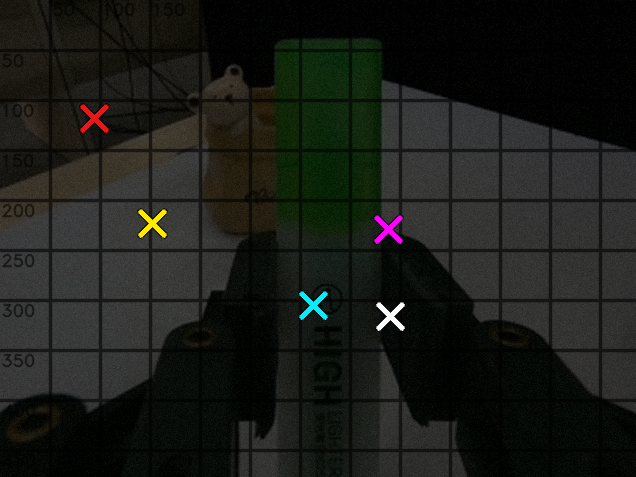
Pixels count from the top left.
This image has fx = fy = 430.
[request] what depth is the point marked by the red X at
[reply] 2115 millimetres
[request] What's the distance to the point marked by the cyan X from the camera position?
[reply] 89 millimetres
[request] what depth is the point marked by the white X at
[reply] 91 millimetres
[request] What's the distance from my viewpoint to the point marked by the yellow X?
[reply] 307 millimetres
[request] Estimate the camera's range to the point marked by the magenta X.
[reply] 312 millimetres
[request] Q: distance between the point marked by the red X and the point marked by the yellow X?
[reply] 2158 millimetres
